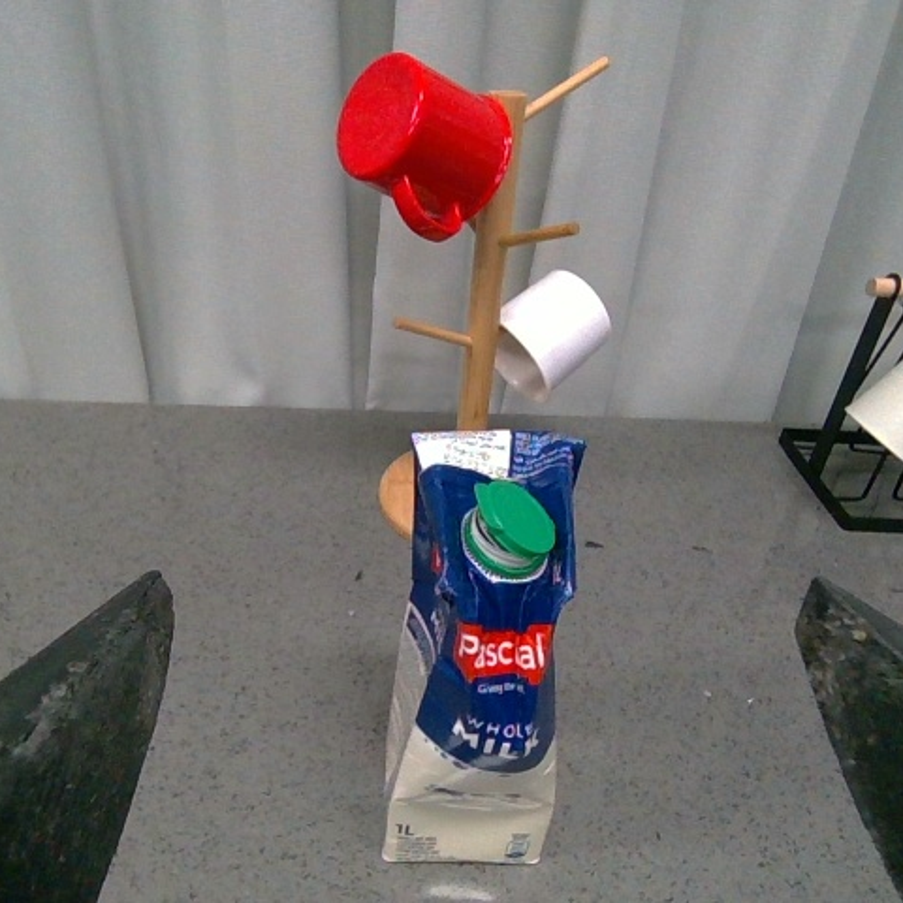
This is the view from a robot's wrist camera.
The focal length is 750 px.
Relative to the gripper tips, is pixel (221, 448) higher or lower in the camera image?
higher

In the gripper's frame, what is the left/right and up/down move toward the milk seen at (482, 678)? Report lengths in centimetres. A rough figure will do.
1 centimetre right, 12 centimetres down

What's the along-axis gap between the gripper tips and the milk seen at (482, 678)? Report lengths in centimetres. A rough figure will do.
10 centimetres

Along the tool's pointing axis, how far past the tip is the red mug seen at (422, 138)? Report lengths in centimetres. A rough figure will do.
33 centimetres

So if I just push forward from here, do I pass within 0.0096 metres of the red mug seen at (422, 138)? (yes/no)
no

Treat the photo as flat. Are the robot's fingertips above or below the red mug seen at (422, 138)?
below

